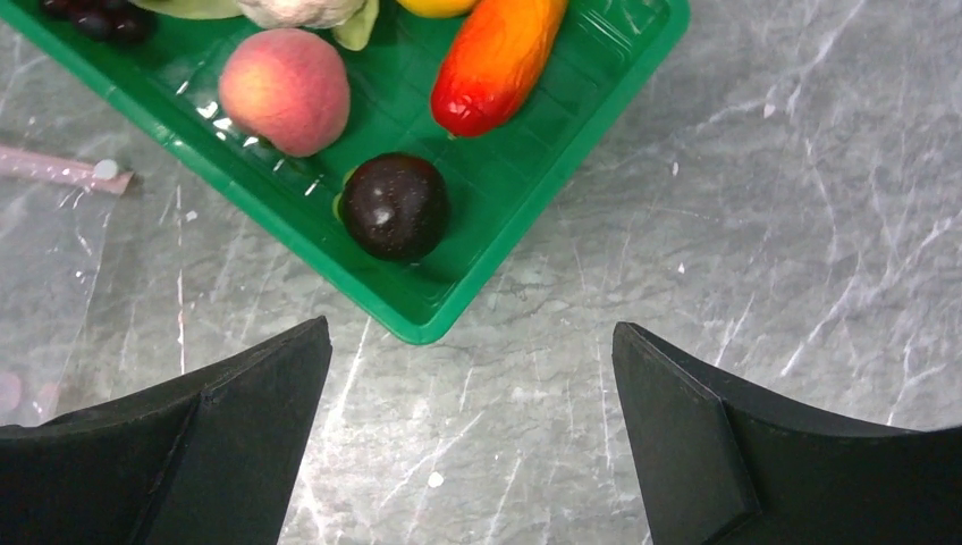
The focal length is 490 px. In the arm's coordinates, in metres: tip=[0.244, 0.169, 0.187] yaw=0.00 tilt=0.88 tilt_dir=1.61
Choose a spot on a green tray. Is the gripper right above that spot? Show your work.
Green tray: at (509, 167)
Going straight down, the gripper lands at: (496, 300)
Error right in the image ≈ 0.009 m
Error up in the image ≈ 0.088 m
Image right, in the arm's axes = (cos(yaw), sin(yaw)) = (cos(0.00), sin(0.00)) = (1.000, 0.000)
Image up, in the arm's axes = (-sin(yaw), cos(yaw)) = (0.000, 1.000)
Move = error right × image right + error up × image up = 0.009 × (1.000, 0.000) + 0.088 × (0.000, 1.000) = (0.009, 0.088) m
Target = tip + move = (0.244, 0.169) + (0.009, 0.088) = (0.253, 0.257) m
Length of the move = √(0.009² + 0.088²) = 0.088 m
Lined up (within 0.02 m)? 0.088 ≥ 0.02, so no
